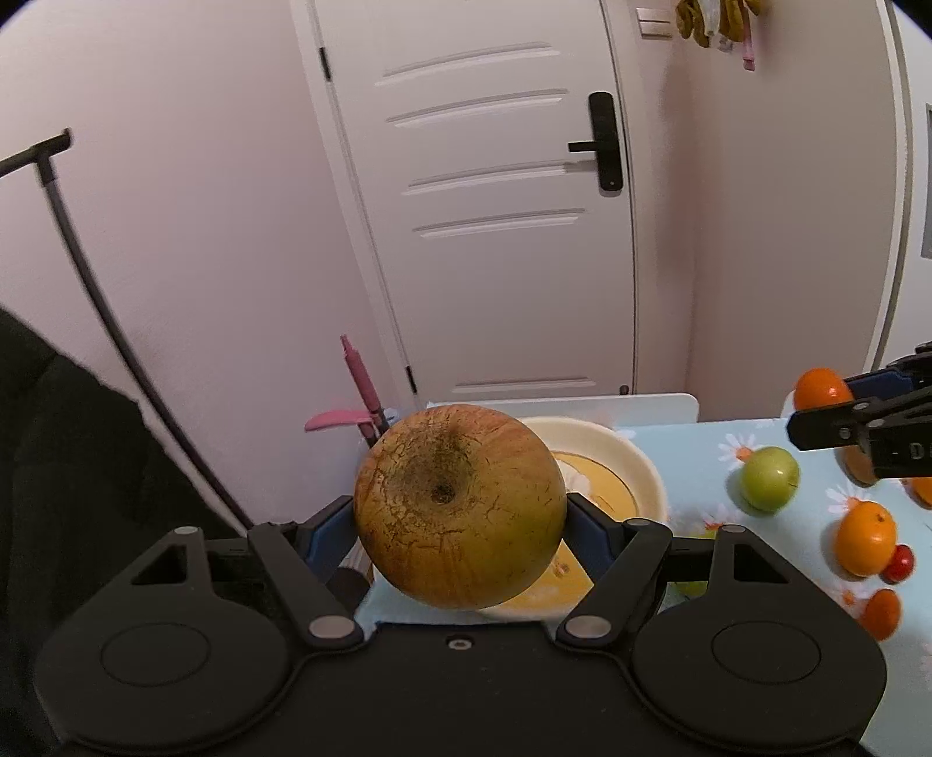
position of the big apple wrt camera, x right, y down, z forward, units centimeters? (-0.1, 2.9, 11.9)
